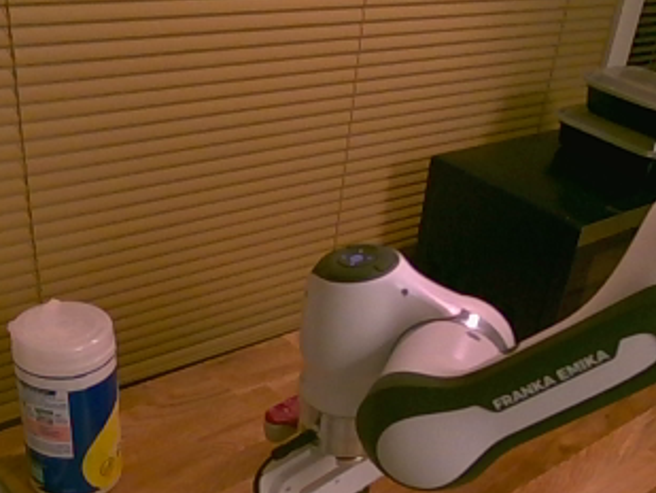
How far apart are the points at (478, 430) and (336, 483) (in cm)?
22.7
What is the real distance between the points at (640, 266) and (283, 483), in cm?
34.1
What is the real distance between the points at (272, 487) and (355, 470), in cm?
9.5
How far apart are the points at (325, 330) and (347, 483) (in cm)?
18.2
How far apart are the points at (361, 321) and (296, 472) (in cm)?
15.4
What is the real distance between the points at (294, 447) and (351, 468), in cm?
7.8
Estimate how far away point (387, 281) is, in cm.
65.7
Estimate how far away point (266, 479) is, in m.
0.73
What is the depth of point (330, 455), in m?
0.76
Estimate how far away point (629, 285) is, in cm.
53.7
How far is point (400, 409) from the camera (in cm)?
59.8
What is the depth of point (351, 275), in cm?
66.1
